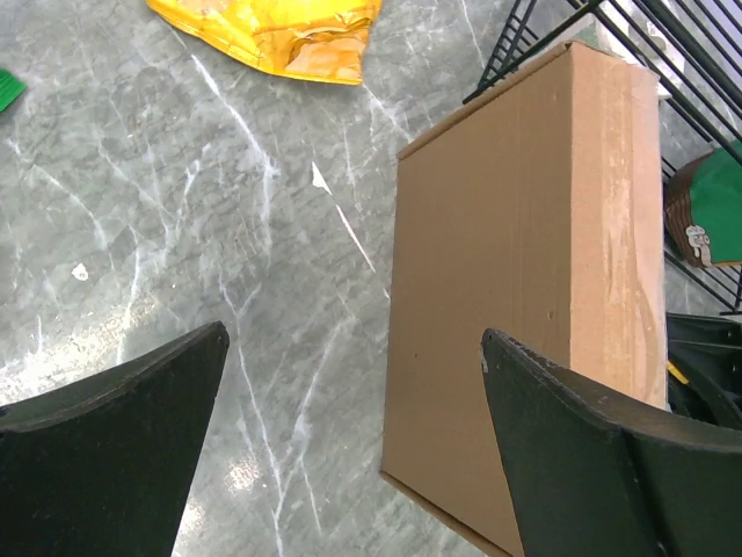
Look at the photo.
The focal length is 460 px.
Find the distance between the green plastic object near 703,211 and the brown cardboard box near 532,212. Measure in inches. Around 13.5 inches.
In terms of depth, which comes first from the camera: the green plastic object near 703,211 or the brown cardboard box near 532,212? The brown cardboard box is closer to the camera.
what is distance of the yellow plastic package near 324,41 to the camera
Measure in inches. Looks like 13.3 inches.
